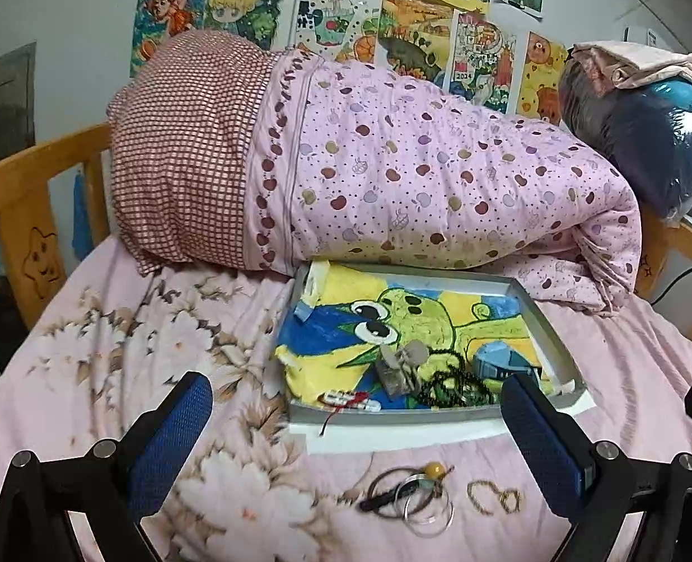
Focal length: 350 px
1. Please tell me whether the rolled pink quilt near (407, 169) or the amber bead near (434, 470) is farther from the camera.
the rolled pink quilt
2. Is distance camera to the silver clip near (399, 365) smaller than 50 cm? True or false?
true
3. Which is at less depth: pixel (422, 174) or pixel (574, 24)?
pixel (422, 174)
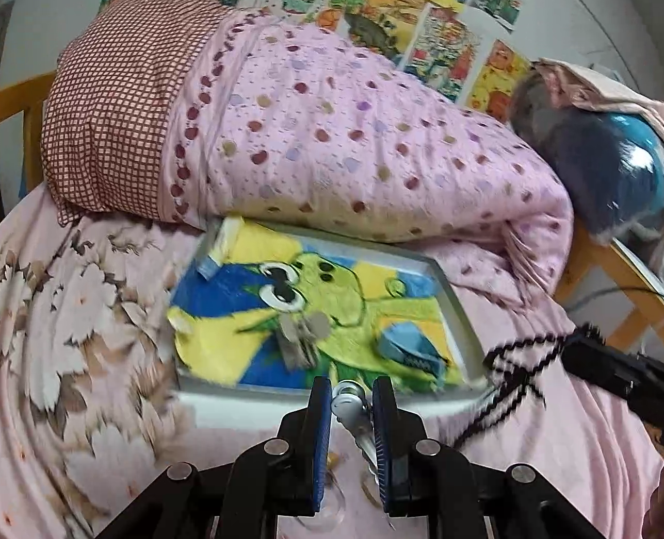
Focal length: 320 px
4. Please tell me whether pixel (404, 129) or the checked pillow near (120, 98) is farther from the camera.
pixel (404, 129)
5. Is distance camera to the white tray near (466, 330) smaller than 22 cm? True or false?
false
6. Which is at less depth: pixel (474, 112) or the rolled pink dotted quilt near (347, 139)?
the rolled pink dotted quilt near (347, 139)
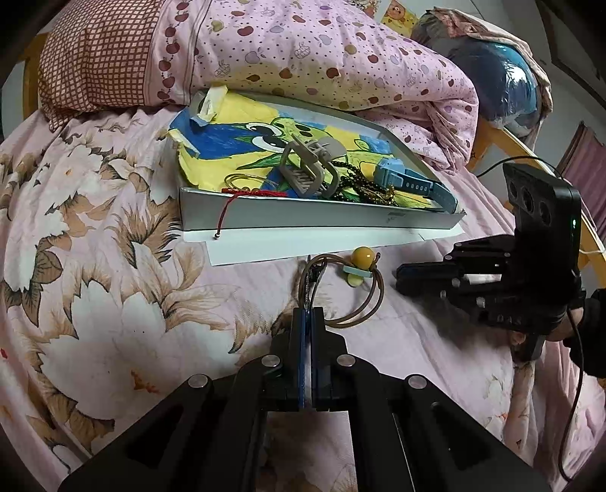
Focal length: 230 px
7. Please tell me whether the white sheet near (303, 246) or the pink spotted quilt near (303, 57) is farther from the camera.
the pink spotted quilt
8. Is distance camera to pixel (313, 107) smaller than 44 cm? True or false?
true
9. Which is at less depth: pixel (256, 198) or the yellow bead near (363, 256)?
pixel (256, 198)
